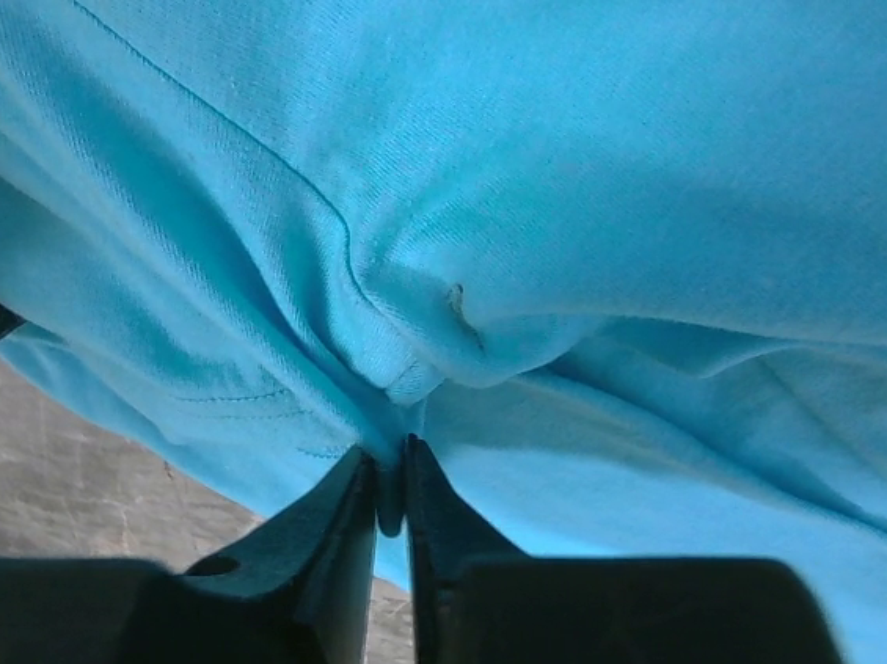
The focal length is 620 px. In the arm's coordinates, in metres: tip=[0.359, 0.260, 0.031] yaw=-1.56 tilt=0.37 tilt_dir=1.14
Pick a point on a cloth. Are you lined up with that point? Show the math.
Cloth: at (580, 244)
Going straight down, the gripper lands at: (391, 450)
Offset right in the picture ≈ 0.035 m
Offset up in the picture ≈ 0.064 m
Picture right, in the arm's axes = (cos(yaw), sin(yaw)) = (cos(-1.56), sin(-1.56)) = (0.011, -1.000)
Picture up, in the arm's axes = (-sin(yaw), cos(yaw)) = (1.000, 0.011)
Move = offset right × picture right + offset up × picture up = 0.035 × (0.011, -1.000) + 0.064 × (1.000, 0.011) = (0.064, -0.034) m
Goal = tip + move = (0.359, 0.260) + (0.064, -0.034) = (0.423, 0.226) m
Length of the move = √(0.064² + (-0.034)²) = 0.072 m
Lined up (within 0.02 m)? 0.072 ≥ 0.02, so no
